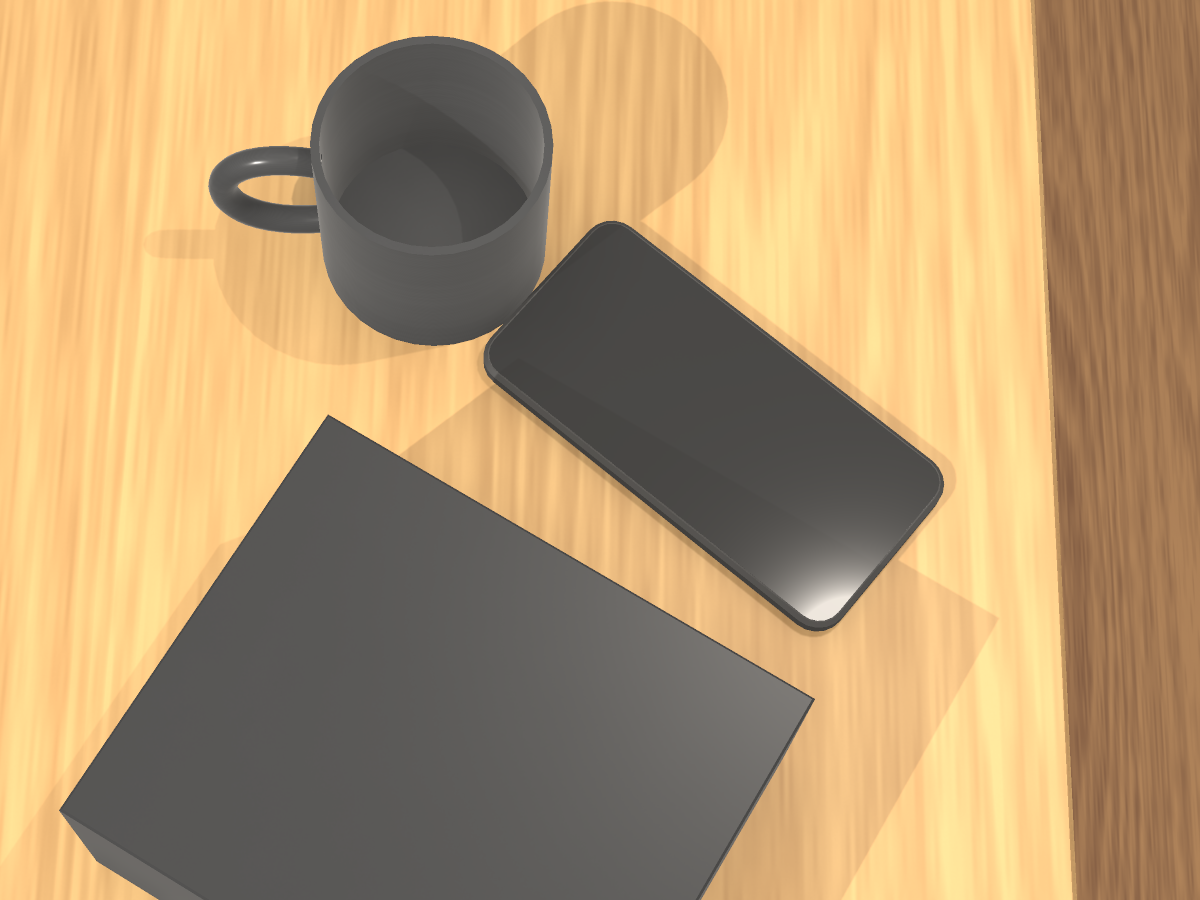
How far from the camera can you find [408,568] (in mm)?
798

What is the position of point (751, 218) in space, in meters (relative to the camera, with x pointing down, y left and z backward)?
(-0.085, -0.055, -0.939)

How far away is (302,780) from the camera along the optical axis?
0.774 meters

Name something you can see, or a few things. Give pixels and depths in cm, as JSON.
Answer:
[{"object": "phone", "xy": [714, 424], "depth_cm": 90.3}, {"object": "box", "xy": [427, 715], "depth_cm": 78.3}]

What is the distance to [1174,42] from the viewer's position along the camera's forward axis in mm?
2021

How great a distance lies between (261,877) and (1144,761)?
1.174m

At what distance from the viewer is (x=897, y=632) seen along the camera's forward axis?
0.889 metres

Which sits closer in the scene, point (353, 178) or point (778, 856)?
point (778, 856)

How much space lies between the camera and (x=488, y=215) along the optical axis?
0.930 meters

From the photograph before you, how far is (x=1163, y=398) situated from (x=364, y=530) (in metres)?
1.225

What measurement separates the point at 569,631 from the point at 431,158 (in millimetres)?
222

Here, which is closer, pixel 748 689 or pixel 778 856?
pixel 748 689

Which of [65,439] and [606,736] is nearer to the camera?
[606,736]

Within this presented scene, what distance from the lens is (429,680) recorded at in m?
0.787

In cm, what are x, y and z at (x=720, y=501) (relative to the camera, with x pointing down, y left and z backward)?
(1.8, -4.2, -89.3)

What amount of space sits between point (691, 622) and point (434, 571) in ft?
0.405

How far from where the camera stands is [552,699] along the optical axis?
78.7cm

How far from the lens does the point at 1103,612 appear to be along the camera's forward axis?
1862 mm
